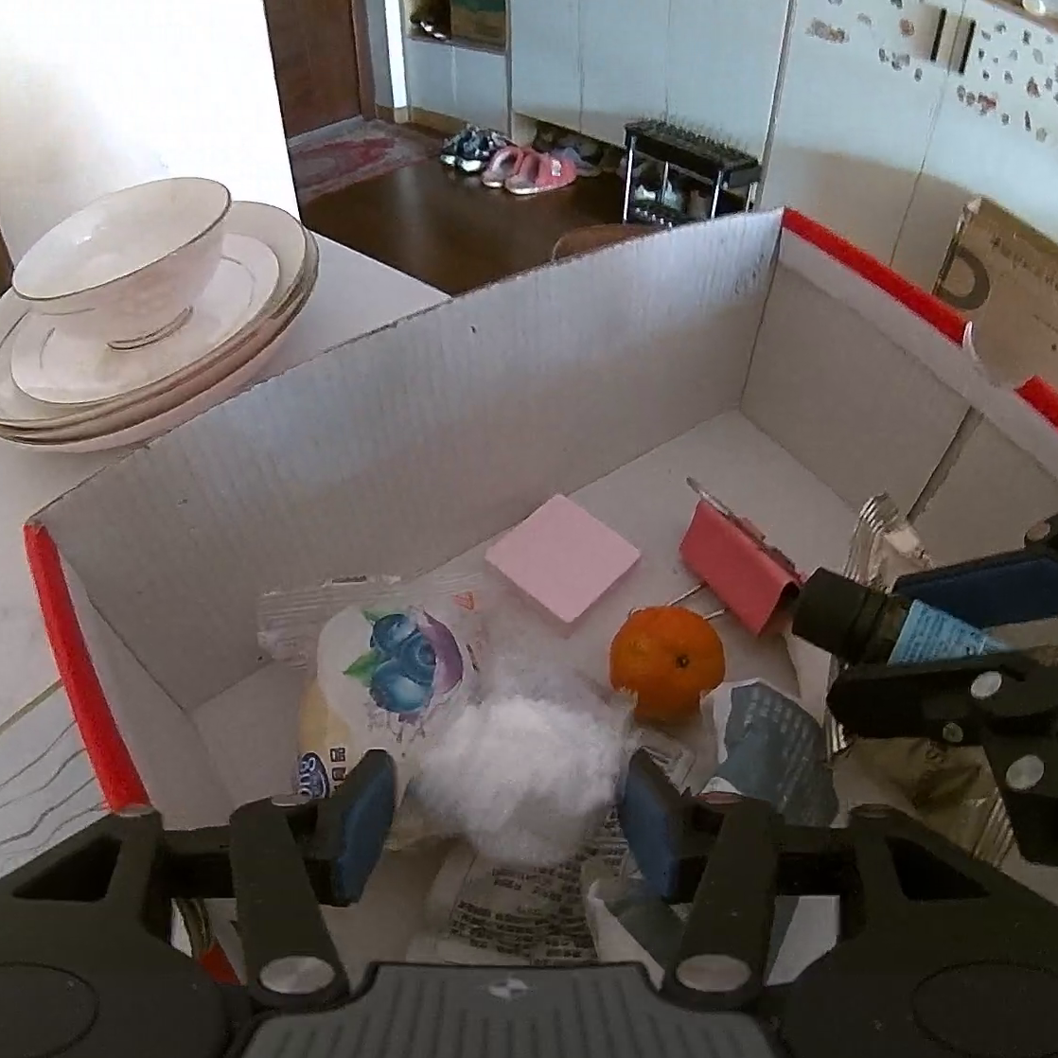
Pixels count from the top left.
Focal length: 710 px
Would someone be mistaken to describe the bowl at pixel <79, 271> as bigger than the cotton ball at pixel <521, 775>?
no

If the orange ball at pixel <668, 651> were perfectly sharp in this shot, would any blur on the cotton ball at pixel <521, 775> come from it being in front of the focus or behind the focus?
in front of the focus

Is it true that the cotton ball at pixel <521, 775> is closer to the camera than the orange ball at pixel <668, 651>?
yes

